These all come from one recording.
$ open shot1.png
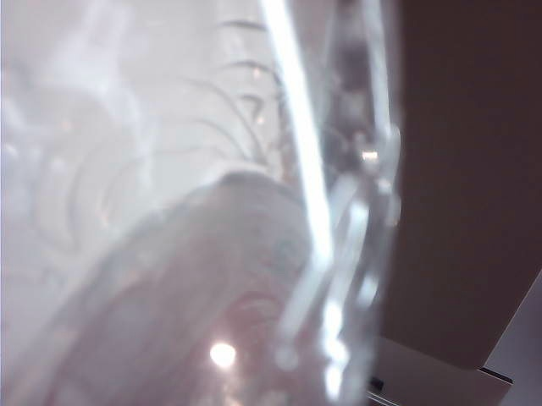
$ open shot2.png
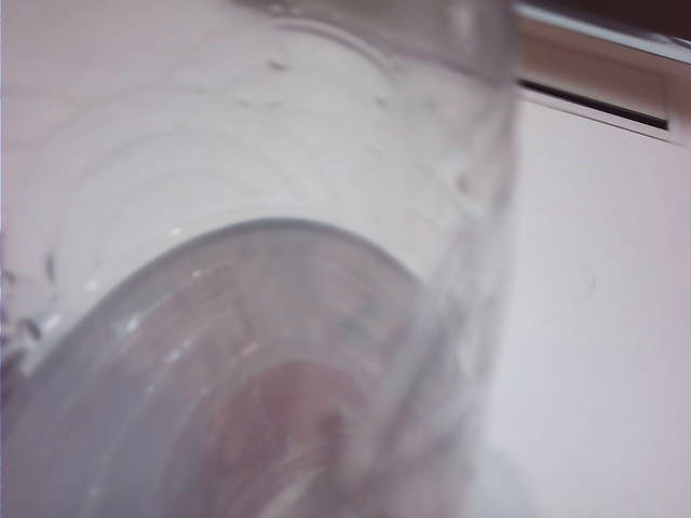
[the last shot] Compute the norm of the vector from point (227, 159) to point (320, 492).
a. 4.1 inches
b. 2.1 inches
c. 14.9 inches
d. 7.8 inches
d. 7.8 inches
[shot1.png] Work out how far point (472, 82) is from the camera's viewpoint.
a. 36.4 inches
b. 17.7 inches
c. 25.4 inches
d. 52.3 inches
b. 17.7 inches
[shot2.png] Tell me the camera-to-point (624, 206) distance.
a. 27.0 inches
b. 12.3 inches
b. 12.3 inches
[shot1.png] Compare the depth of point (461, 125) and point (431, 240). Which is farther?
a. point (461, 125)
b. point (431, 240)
b. point (431, 240)
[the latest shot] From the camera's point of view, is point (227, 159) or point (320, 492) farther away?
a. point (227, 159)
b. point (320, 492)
a. point (227, 159)
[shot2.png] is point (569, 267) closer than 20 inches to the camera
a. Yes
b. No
a. Yes
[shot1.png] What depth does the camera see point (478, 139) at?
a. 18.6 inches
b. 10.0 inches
a. 18.6 inches
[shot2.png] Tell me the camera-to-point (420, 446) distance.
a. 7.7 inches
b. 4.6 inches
a. 7.7 inches
